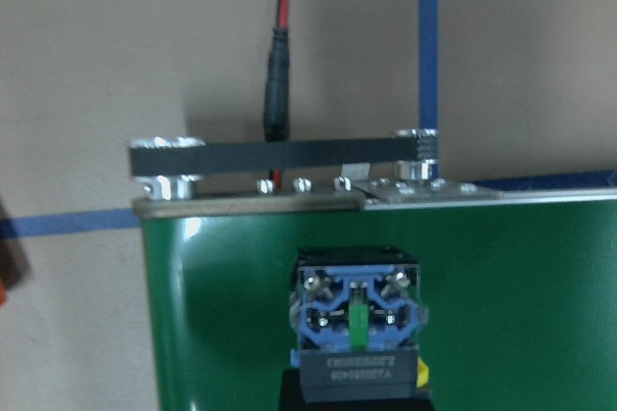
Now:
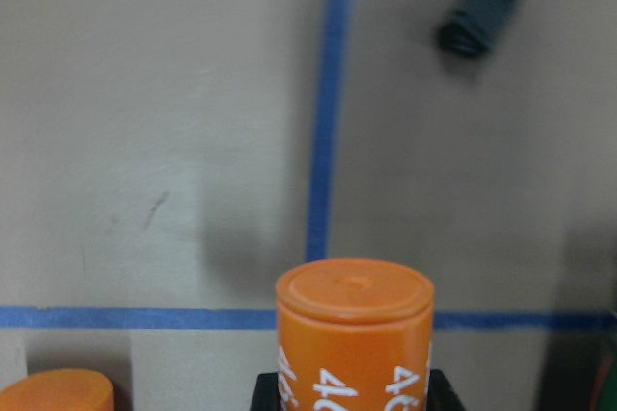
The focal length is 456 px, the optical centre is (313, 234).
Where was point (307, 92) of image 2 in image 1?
out of view
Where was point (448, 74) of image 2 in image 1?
out of view
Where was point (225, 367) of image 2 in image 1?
out of view
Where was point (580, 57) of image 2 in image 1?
out of view
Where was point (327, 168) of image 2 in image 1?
out of view
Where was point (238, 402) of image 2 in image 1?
out of view
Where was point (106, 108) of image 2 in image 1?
out of view
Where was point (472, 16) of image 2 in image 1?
out of view
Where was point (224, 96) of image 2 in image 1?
out of view
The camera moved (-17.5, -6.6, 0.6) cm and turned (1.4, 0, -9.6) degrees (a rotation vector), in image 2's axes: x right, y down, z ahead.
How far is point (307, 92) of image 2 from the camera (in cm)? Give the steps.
In image 1: out of view, so can't triangulate
Depth ~ 18.6 cm
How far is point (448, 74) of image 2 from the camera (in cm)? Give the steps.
In image 1: out of view, so can't triangulate
Depth ~ 18.9 cm
